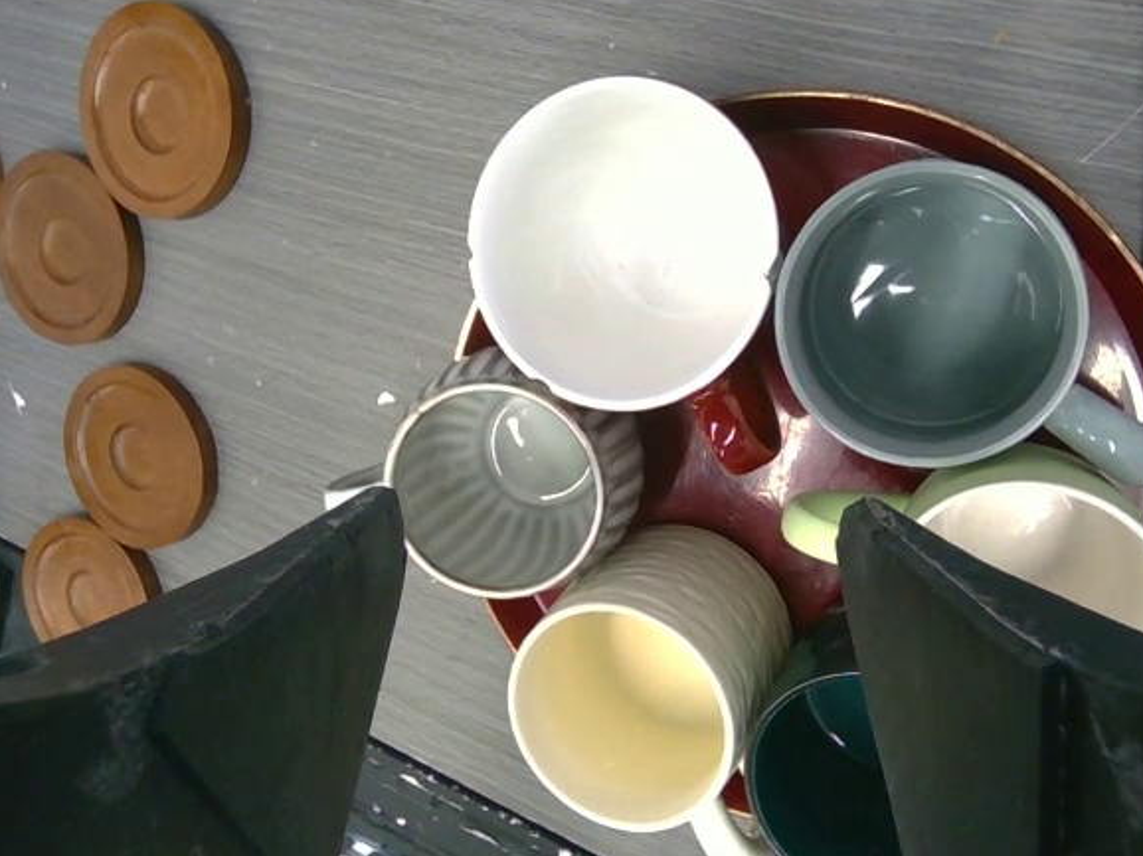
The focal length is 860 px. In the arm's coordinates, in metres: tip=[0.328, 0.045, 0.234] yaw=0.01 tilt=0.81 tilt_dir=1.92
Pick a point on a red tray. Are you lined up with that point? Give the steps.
Red tray: at (829, 137)
Spot straight below the gripper: (783, 405)
Offset right in the picture ≈ 0.010 m
Offset up in the picture ≈ 0.101 m
Picture right, in the arm's axes = (cos(yaw), sin(yaw)) = (cos(0.01), sin(0.01)) = (1.000, 0.010)
Picture up, in the arm's axes = (-sin(yaw), cos(yaw)) = (-0.010, 1.000)
Move = offset right × picture right + offset up × picture up = 0.010 × (1.000, 0.010) + 0.101 × (-0.010, 1.000) = (0.009, 0.101) m
New position = tip + move = (0.328, 0.045) + (0.009, 0.101) = (0.337, 0.146) m
Distance to move = √(0.009² + 0.101²) = 0.101 m
Lined up (within 0.02 m)? 0.101 ≥ 0.02, so no
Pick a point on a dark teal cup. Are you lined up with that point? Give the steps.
Dark teal cup: at (811, 760)
Spot straight below the gripper: (783, 405)
Offset right in the picture ≈ 0.011 m
Offset up in the picture ≈ -0.145 m
Picture right, in the arm's axes = (cos(yaw), sin(yaw)) = (cos(0.01), sin(0.01)) = (1.000, 0.010)
Picture up, in the arm's axes = (-sin(yaw), cos(yaw)) = (-0.010, 1.000)
Move = offset right × picture right + offset up × picture up = 0.011 × (1.000, 0.010) + (-0.145) × (-0.010, 1.000) = (0.012, -0.145) m
New position = tip + move = (0.328, 0.045) + (0.012, -0.145) = (0.340, -0.100) m
Distance to move = √(0.012² + (-0.145)²) = 0.145 m
Lined up (within 0.02 m)? 0.145 ≥ 0.02, so no
